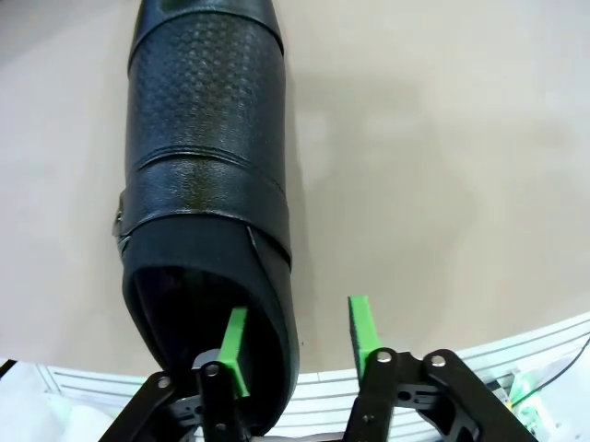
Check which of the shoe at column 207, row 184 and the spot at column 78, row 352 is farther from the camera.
spot at column 78, row 352

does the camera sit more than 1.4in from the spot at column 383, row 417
Yes

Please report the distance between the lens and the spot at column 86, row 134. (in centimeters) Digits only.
18.6

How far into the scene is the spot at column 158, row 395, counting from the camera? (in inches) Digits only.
3.8

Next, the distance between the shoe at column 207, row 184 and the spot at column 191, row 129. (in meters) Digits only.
0.026

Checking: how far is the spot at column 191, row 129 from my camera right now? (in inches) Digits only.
4.8

